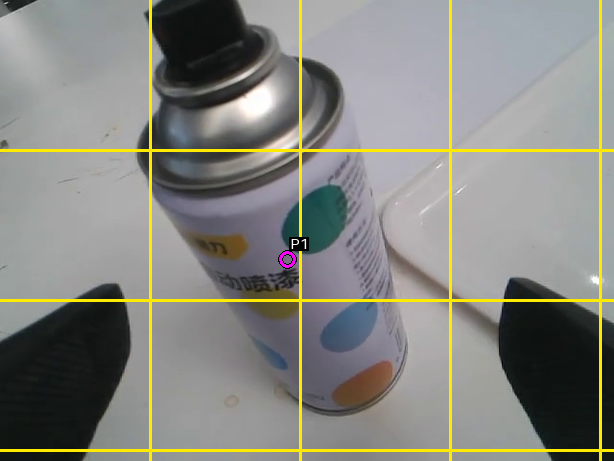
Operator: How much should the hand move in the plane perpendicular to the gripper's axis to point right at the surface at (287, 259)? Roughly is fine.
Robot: left by 6 millimeters, then up by 17 millimeters
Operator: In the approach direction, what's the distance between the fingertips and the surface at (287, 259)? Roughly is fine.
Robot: 13 millimeters
